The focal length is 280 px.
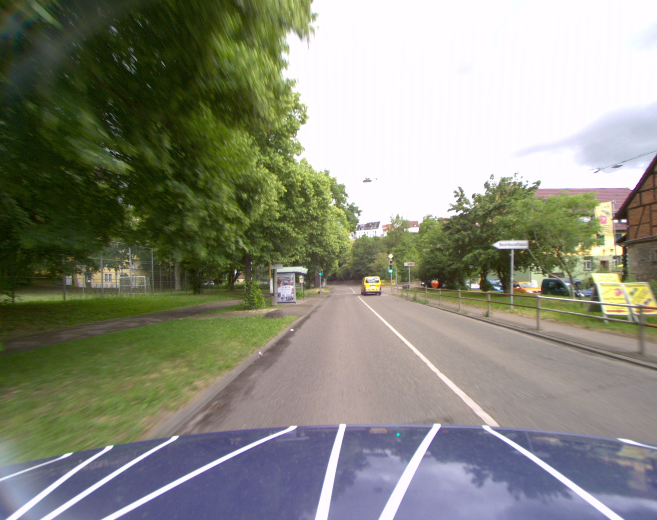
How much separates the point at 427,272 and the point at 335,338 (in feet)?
73.4

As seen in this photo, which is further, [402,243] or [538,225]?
[402,243]

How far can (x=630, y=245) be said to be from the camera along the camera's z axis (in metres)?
19.0

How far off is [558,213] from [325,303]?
1543 cm

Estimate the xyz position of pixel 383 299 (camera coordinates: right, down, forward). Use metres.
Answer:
(4.44, 3.13, 21.89)

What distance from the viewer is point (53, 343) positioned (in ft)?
27.7

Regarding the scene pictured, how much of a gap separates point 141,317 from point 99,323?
2213mm

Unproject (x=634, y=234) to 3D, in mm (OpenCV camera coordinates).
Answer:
(21624, -1790, 18767)

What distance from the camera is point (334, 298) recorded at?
2811cm

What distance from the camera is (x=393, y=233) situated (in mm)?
72106

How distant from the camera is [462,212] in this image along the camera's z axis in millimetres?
18762

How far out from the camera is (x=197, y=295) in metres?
26.3

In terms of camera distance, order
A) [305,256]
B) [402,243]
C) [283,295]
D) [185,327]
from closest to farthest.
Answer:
[185,327] < [283,295] < [305,256] < [402,243]

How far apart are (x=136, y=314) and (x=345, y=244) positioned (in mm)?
18328

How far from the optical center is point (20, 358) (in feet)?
20.8

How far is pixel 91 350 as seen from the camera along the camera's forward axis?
277 inches

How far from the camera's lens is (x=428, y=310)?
43.4 ft

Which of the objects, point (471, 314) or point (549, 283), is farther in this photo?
point (549, 283)

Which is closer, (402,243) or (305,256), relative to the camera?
(305,256)

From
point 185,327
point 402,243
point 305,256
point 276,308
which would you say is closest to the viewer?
point 185,327

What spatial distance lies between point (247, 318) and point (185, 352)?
7.03 metres

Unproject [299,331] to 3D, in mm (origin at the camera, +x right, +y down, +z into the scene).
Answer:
(-984, 2509, 9659)

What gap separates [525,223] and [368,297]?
14.6m
